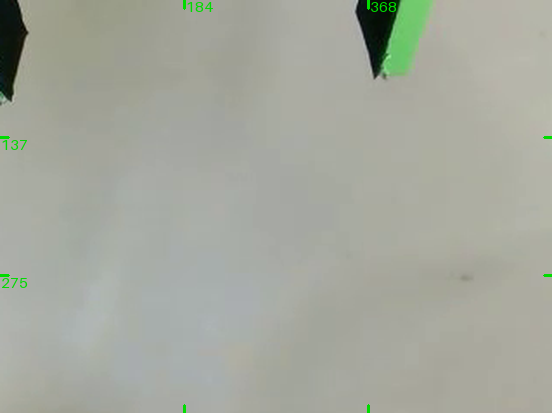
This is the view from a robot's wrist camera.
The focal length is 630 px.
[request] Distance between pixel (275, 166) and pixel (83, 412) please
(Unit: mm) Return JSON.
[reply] {"estimate_mm": 193}
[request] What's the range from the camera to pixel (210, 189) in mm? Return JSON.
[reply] {"estimate_mm": 378}
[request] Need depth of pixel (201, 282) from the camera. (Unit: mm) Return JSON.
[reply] {"estimate_mm": 376}
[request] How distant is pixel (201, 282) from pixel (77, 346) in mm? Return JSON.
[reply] {"estimate_mm": 85}
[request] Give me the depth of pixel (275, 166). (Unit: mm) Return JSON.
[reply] {"estimate_mm": 389}
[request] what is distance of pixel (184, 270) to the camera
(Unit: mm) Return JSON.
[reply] {"estimate_mm": 373}
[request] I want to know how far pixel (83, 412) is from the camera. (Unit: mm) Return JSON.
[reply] {"estimate_mm": 356}
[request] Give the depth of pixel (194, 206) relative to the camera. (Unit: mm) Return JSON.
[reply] {"estimate_mm": 376}
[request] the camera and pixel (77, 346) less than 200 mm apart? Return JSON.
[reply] {"estimate": false}
